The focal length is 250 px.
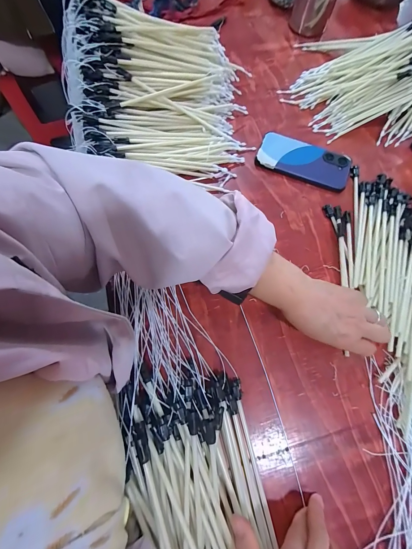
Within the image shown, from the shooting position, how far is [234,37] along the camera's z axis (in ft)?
1.861

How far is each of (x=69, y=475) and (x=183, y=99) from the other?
51.3 cm

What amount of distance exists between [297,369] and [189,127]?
0.433m

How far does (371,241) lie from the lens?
0.397 m

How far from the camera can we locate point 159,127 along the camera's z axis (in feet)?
1.405

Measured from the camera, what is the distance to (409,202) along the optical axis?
1.359ft

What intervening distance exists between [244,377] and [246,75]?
0.580 metres

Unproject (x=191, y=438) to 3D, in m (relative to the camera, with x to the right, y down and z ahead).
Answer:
(-0.015, 0.180, 0.284)

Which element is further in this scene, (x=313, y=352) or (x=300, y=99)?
(x=300, y=99)

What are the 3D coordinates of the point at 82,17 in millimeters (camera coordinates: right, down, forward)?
(-183, -386, 367)

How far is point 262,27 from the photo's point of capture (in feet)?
1.890

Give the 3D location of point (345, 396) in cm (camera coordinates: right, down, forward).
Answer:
(18.9, 16.3, 33.5)

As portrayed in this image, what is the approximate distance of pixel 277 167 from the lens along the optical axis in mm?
436

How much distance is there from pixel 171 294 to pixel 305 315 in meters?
0.188

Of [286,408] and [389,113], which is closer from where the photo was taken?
[286,408]

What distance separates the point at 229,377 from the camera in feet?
1.109

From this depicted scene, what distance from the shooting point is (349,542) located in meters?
0.287

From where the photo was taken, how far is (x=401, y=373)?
330 mm

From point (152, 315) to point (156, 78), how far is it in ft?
1.280

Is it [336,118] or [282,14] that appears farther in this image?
[282,14]

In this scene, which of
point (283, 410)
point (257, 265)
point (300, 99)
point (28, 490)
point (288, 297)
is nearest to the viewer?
point (28, 490)

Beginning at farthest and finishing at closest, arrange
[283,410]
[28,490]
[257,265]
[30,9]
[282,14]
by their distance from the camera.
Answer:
[30,9] → [282,14] → [283,410] → [257,265] → [28,490]

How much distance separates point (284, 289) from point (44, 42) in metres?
1.141
